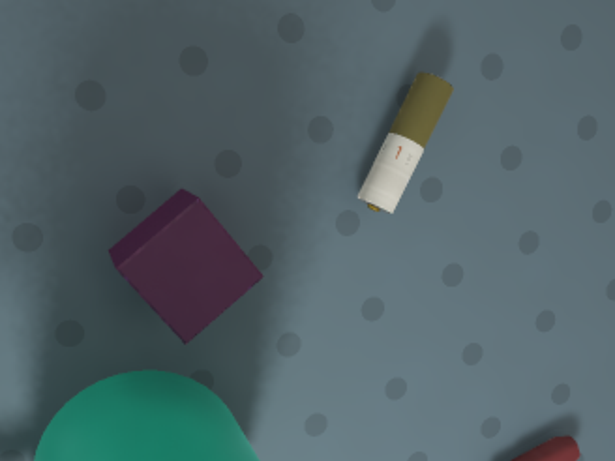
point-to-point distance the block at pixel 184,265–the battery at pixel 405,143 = 93 millimeters.
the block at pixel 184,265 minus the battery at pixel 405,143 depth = -41 millimeters.
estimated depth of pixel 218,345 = 259 millimeters.
